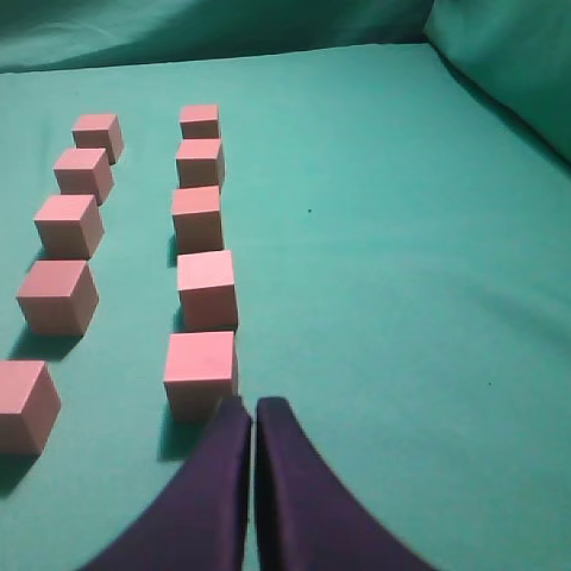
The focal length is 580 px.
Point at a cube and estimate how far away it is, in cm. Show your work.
Location: (8, 407)
Edges: (8, 361), (8, 452)
Size in the image = 452 - 361 = 91 px
True size ≈ 4.0 cm
Distance from the camera = focal length × true size / size in the image = 580 × 4.0 / 91 = 25.5 cm
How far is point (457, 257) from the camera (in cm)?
35.0
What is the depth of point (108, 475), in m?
0.248
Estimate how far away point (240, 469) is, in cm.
9.1
